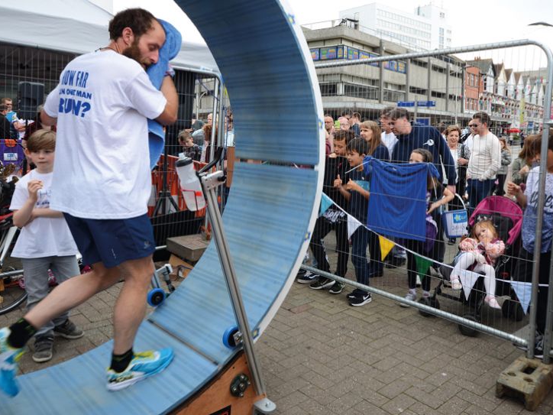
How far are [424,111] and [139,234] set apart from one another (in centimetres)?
347

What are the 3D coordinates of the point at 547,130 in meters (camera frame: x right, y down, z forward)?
(2.10, -0.60, 3.72)

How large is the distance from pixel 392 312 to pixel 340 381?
168 centimetres

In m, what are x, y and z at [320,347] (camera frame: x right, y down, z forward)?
(0.39, 1.23, 4.24)

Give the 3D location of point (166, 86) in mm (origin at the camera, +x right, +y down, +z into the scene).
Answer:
(-626, -690, 2778)

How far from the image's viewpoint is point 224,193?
6.67m

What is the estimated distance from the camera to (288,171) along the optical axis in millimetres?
3399

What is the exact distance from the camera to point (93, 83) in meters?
2.52

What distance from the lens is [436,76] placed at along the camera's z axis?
15.9 ft

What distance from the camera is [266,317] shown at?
3091 mm

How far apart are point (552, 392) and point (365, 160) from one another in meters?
2.76

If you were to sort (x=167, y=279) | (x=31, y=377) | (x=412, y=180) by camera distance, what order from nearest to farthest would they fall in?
(x=31, y=377), (x=167, y=279), (x=412, y=180)

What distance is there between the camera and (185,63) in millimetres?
7347

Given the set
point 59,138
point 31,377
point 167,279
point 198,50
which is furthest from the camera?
point 198,50

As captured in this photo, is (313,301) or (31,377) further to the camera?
(313,301)

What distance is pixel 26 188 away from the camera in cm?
423

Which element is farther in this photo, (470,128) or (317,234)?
(317,234)

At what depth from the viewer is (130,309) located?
2.68 metres

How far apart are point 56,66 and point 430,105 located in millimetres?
5073

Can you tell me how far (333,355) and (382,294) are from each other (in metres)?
1.26

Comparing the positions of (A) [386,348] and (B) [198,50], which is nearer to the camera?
(A) [386,348]

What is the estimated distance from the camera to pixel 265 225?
11.4 ft

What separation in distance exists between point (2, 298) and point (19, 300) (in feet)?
1.42
